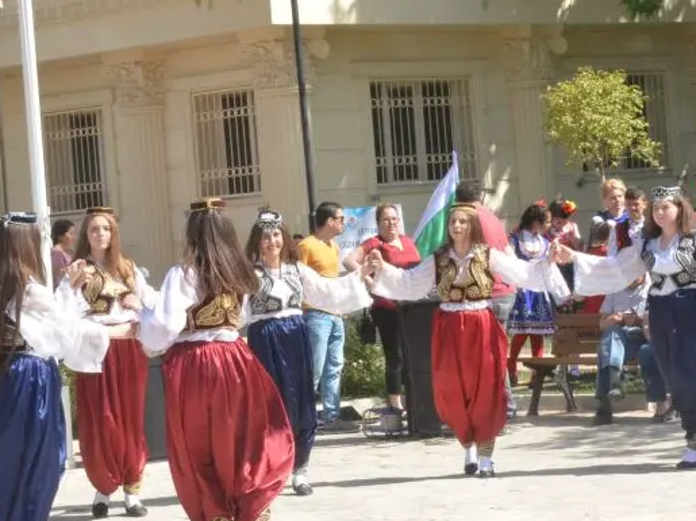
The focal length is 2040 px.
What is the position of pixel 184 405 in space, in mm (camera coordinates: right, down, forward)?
(-727, 646, 9071)

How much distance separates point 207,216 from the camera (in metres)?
9.41

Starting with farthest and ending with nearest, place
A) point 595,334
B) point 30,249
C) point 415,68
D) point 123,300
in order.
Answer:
point 415,68 > point 595,334 > point 123,300 > point 30,249

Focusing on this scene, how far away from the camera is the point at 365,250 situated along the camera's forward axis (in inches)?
517

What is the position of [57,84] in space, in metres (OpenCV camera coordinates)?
(-3.80, -2.30, 26.68)

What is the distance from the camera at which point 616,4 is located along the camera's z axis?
1005 inches

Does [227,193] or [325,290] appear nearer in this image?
[325,290]

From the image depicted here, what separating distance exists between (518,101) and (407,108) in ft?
4.76

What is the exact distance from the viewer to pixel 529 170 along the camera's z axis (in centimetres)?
2539

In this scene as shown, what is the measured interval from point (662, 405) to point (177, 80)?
11876 millimetres

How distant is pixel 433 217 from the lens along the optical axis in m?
14.3

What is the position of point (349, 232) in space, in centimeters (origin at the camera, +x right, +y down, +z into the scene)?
(1, -27, 1971)

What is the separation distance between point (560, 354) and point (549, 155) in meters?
10.2

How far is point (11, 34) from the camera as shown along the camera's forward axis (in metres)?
26.3

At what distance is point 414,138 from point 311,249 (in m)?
10.6

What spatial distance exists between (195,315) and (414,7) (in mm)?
15088

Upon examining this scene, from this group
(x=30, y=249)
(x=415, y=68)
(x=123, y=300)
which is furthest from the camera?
(x=415, y=68)

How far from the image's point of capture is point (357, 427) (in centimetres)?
1569

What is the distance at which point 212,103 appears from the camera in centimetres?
2520

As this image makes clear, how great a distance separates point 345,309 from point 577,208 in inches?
577

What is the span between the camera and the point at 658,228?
1229 centimetres

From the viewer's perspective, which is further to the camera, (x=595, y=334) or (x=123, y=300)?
(x=595, y=334)

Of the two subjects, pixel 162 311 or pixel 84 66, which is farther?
pixel 84 66
